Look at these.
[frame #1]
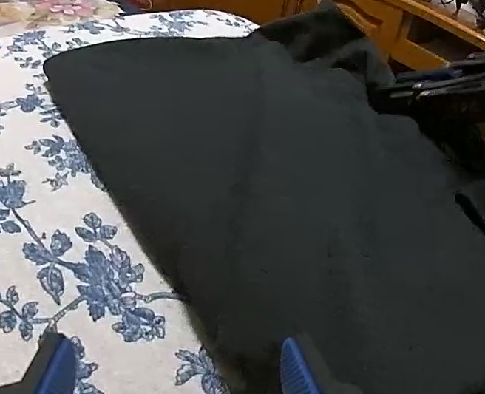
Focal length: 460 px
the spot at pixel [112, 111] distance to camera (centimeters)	25
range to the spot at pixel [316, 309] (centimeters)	15
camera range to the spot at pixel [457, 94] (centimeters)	23
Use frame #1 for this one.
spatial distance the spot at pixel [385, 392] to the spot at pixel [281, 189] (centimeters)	10
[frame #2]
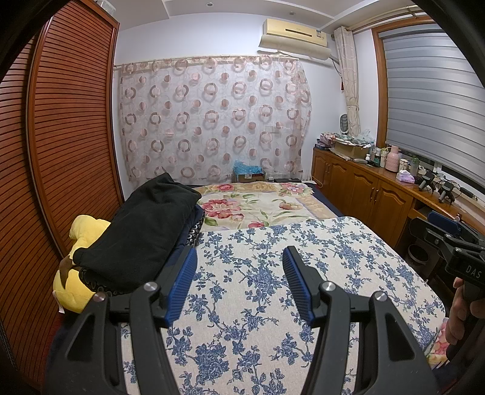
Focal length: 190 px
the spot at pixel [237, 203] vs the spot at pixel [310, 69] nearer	spot at pixel [237, 203]
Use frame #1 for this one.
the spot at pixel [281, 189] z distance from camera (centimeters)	20
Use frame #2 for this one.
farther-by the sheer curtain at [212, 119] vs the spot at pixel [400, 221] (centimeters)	91
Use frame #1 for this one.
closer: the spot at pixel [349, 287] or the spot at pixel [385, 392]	spot at pixel [385, 392]
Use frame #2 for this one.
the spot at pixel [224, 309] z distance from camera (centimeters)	27
